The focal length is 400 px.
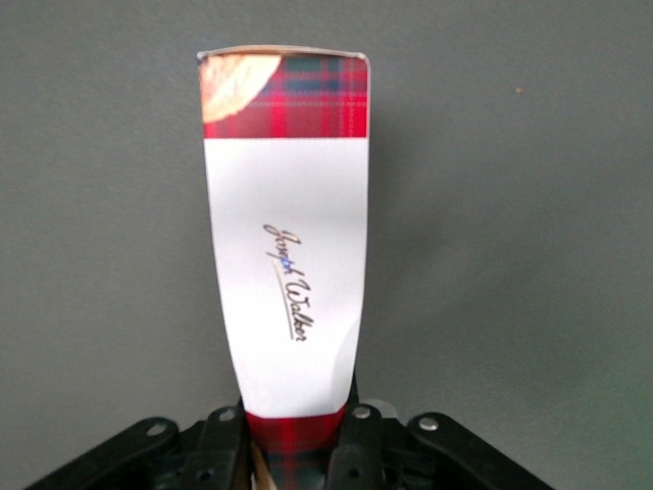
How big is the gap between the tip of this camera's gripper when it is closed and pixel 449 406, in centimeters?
9.9

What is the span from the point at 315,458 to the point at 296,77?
10.6 cm

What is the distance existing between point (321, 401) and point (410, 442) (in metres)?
0.027

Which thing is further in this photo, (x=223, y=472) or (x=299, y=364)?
(x=299, y=364)

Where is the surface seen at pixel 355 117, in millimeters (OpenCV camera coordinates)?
(6, -32, 95)

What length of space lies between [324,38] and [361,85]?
9.3 centimetres

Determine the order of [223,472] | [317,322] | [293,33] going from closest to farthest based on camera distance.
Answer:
[223,472] < [317,322] < [293,33]

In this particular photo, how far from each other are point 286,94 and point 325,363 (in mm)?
71

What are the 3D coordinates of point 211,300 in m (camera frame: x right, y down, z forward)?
(-0.059, 0.025, 0.199)

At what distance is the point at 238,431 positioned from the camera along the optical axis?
0.359 ft

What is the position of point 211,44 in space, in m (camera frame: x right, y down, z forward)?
(-0.051, -0.089, 0.170)

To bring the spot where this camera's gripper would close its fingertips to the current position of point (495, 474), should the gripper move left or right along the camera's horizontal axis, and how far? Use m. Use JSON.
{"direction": "right", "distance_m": 0.049}

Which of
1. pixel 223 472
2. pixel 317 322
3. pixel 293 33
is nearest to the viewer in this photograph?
pixel 223 472

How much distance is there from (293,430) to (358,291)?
46mm

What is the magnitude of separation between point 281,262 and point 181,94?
0.377 feet

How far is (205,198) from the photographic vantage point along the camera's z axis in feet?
0.611

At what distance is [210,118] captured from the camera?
92 mm

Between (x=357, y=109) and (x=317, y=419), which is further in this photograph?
(x=317, y=419)

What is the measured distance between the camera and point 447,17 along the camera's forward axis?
0.550ft

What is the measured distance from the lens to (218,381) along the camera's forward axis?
0.211 meters

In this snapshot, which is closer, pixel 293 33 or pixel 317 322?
pixel 317 322

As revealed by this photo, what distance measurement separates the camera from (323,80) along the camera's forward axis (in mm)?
91

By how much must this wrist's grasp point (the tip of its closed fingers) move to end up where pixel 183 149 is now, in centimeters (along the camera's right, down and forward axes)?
(-5.5, -9.9, 1.7)

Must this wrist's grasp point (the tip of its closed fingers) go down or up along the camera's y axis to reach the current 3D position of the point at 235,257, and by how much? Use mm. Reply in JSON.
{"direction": "up", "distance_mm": 50}

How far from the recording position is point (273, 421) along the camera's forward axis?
0.115 m

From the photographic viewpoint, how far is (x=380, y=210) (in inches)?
7.42

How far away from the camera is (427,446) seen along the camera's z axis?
0.328 ft
